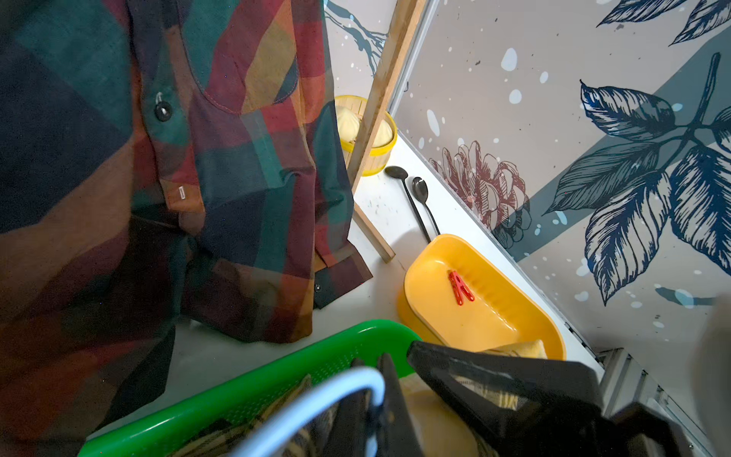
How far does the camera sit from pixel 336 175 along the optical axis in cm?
40.8

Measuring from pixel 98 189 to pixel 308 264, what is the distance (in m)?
0.21

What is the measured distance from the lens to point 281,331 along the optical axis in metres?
0.33

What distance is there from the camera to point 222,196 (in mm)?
270

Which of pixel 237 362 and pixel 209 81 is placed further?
pixel 237 362

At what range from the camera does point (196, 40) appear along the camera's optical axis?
0.20 m

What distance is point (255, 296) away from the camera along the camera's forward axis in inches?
12.74

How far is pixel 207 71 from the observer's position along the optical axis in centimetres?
21.4

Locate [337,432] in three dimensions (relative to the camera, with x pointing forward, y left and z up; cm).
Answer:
(6.3, 0.6, -4.8)

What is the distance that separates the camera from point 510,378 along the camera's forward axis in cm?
11.5

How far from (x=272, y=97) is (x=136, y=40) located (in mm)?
150

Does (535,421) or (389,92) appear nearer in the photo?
(535,421)

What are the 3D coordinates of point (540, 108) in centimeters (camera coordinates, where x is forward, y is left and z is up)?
(46.1, -31.8, 19.4)

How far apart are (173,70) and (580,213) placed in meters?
0.61

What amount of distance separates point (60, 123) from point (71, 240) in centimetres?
7.3

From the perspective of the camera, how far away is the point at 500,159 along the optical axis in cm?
54.9

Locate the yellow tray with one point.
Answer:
(434, 316)

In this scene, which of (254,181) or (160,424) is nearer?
(160,424)

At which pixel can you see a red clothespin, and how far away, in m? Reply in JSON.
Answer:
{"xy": [460, 287], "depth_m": 0.444}
